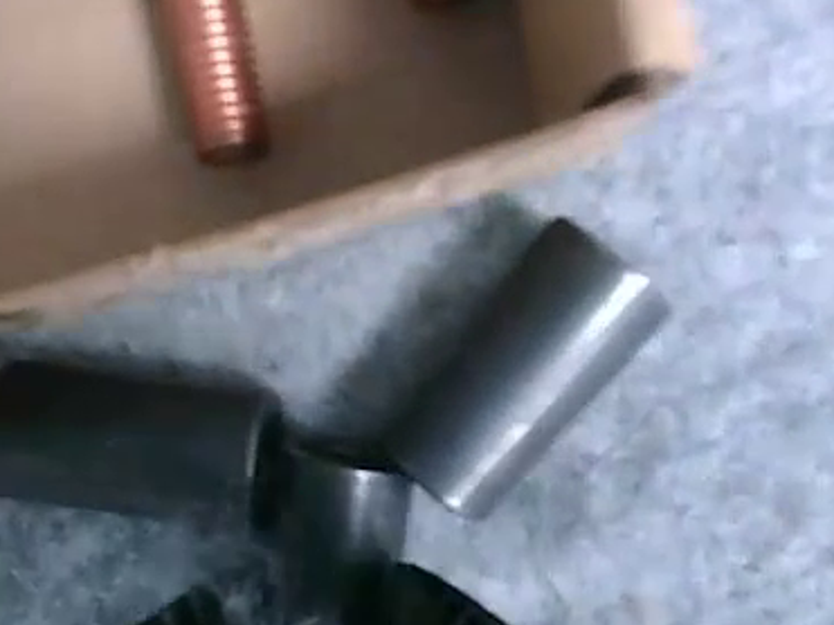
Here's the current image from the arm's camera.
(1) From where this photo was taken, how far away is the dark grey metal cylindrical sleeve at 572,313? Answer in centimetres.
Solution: 11 cm.
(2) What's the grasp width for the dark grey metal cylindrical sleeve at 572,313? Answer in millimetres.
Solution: 15 mm.
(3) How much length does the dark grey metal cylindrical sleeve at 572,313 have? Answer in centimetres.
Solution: 3 cm.
